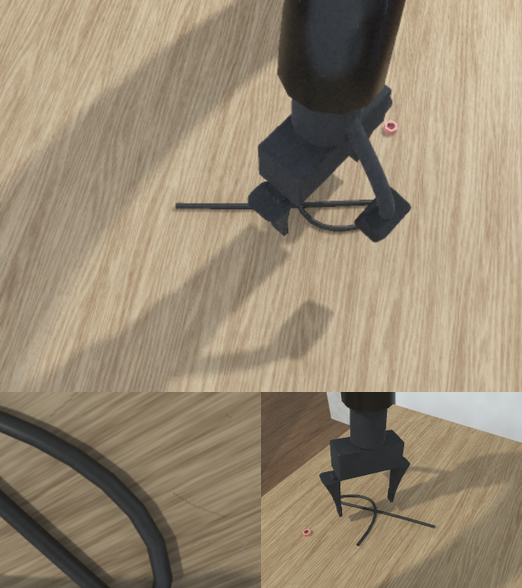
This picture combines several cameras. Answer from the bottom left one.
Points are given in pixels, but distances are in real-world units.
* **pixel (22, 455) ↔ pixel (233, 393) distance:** 6.0 cm
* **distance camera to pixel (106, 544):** 10.2 cm
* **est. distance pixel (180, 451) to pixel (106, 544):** 3.7 cm
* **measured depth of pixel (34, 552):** 10.6 cm
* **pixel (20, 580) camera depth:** 11.0 cm
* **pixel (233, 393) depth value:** 8.2 cm
